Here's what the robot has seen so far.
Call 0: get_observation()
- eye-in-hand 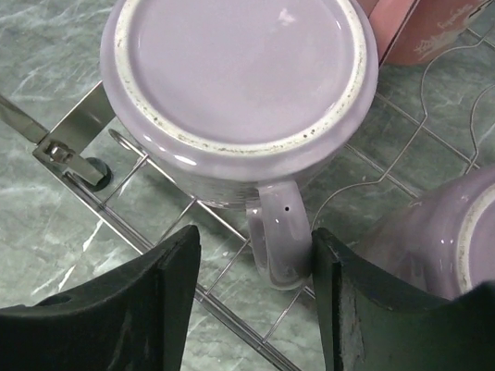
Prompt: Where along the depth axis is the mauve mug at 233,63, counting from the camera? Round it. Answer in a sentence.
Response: The scene depth at the mauve mug at 233,63 is 13 cm.

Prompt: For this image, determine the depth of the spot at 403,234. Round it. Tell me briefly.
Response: The spot at 403,234 sits 14 cm from the camera.

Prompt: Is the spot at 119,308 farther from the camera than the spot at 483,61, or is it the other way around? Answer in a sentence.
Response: Ranking the spot at 119,308 and the spot at 483,61 by depth, the farther comes out as the spot at 483,61.

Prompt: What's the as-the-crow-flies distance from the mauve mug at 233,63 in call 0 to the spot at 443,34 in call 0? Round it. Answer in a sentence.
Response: The spot at 443,34 in call 0 lies at a distance from the mauve mug at 233,63 in call 0 of about 14 cm.

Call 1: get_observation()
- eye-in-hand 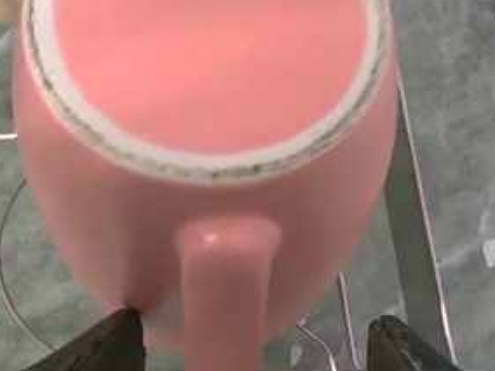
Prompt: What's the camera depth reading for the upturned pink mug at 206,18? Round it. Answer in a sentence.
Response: The scene depth at the upturned pink mug at 206,18 is 11 cm.

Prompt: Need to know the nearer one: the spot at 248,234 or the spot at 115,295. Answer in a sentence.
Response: Of the two, the spot at 248,234 and the spot at 115,295, the one nearest the camera is the spot at 248,234.

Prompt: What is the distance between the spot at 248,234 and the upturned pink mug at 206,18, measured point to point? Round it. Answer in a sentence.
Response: The distance separating the spot at 248,234 and the upturned pink mug at 206,18 is roughly 3 cm.

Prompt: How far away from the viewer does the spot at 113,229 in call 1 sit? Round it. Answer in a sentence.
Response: The range from the camera to the spot at 113,229 in call 1 is 12 cm.

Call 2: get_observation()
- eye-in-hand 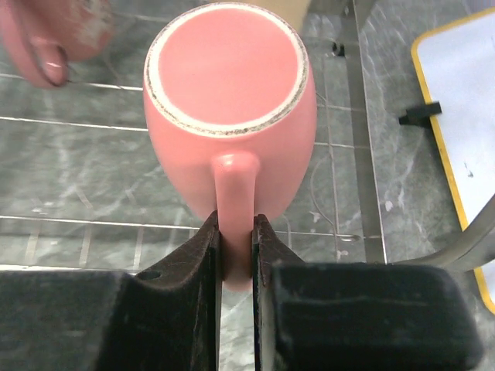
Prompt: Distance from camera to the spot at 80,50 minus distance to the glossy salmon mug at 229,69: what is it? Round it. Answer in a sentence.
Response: The spot at 80,50 sits deeper in the scene than the glossy salmon mug at 229,69, by 15 cm.

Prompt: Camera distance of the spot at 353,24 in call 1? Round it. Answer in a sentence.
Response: Seen from the camera, the spot at 353,24 in call 1 lies at a depth of 11 cm.

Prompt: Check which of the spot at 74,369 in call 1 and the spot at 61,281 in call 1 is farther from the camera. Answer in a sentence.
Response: Between the spot at 74,369 in call 1 and the spot at 61,281 in call 1, the one lying at greater depth is the spot at 61,281 in call 1.

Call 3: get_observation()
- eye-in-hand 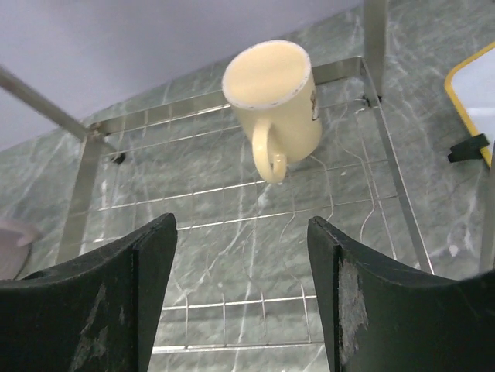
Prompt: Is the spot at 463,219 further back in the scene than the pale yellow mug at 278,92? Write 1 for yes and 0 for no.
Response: 1

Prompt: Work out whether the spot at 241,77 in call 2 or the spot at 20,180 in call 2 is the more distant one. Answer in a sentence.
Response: Ranking the spot at 241,77 in call 2 and the spot at 20,180 in call 2 by depth, the farther comes out as the spot at 20,180 in call 2.

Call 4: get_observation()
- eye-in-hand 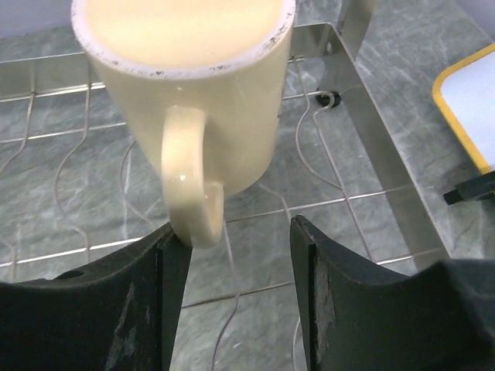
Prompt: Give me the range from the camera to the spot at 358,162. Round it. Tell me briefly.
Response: The spot at 358,162 sits 25 cm from the camera.

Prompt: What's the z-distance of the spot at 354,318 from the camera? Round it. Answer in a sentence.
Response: The z-distance from the camera to the spot at 354,318 is 6 cm.

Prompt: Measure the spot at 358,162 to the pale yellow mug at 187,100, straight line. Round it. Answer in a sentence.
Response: The segment joining the spot at 358,162 and the pale yellow mug at 187,100 has a length of 18 cm.

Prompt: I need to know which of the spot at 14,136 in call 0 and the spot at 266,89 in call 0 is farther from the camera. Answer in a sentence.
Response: Between the spot at 14,136 in call 0 and the spot at 266,89 in call 0, the one lying at greater depth is the spot at 14,136 in call 0.

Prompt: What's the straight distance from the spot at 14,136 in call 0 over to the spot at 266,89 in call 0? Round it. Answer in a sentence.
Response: From the spot at 14,136 in call 0 to the spot at 266,89 in call 0 it is 22 cm.

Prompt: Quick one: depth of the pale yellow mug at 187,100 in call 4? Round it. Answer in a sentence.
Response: The distance between the camera and the pale yellow mug at 187,100 in call 4 comes out to 10 cm.

